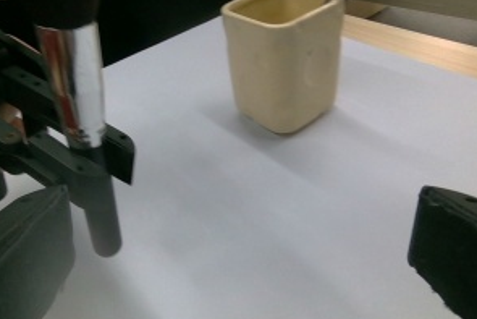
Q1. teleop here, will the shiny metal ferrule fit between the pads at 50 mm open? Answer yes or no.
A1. yes

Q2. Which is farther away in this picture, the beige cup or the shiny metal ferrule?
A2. the beige cup

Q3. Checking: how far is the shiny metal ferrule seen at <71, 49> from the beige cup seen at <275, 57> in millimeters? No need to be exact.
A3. approximately 188 mm

